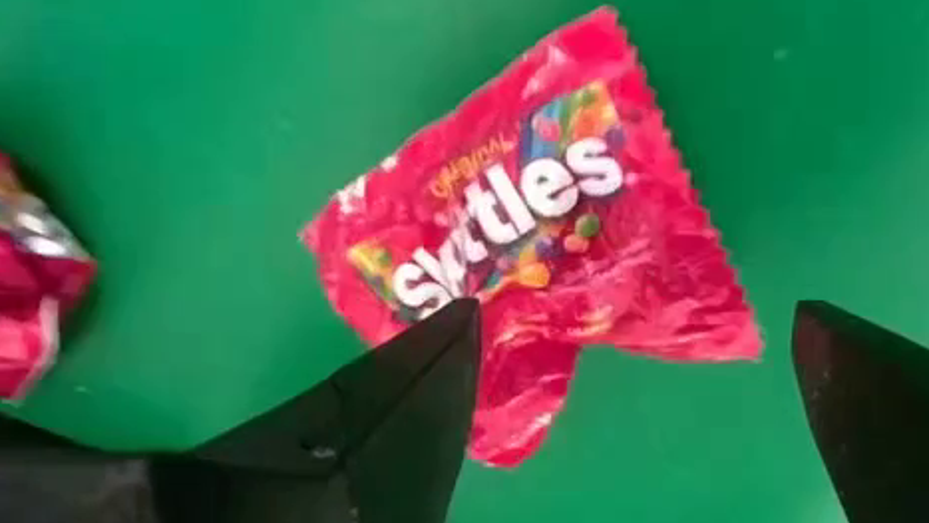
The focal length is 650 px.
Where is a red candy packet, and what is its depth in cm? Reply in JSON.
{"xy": [534, 243], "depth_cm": 11.7}
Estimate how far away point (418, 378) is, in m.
0.077
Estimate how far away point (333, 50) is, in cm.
12.3
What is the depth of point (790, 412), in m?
0.148
